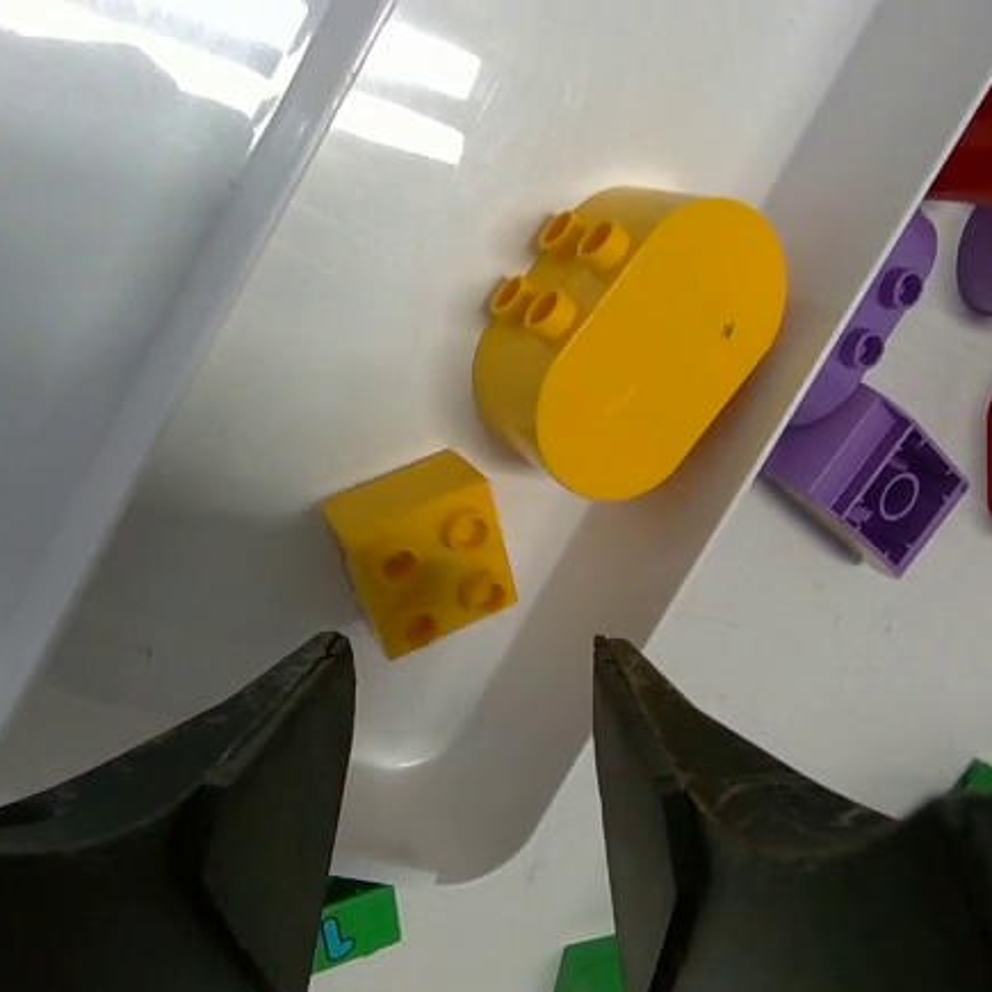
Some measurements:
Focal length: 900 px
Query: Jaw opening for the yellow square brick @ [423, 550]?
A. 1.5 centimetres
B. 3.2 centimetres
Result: B
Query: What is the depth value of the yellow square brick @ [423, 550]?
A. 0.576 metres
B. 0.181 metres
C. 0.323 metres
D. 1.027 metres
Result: B
